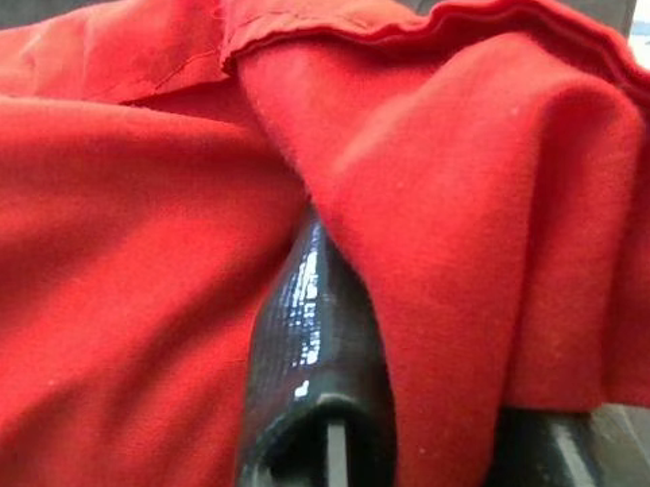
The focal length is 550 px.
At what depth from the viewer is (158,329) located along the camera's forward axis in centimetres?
7.4

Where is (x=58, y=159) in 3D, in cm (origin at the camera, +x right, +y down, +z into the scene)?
(-4.1, -1.3, 8.0)

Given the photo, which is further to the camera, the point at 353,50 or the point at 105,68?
the point at 105,68

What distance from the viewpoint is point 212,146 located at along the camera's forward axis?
8.9 cm

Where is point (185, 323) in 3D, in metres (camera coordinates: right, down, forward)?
(-0.020, 0.011, 0.076)

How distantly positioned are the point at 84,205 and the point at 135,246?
0.010 meters

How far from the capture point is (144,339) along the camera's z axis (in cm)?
7.3

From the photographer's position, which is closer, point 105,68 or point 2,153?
point 2,153

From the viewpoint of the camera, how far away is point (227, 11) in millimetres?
88

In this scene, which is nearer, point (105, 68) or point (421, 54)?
point (421, 54)

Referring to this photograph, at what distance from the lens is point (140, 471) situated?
68 millimetres

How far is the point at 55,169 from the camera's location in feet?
0.264

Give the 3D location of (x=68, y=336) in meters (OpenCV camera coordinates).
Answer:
(-0.035, 0.013, 0.074)

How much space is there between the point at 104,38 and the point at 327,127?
0.202ft

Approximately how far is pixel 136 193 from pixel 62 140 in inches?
0.54

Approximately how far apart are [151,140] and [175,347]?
0.111 feet

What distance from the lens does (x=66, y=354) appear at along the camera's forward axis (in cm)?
7.2

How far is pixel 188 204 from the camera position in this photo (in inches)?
3.45

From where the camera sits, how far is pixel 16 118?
0.079 meters

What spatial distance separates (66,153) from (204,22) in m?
0.035

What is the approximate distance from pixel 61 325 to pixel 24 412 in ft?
0.040
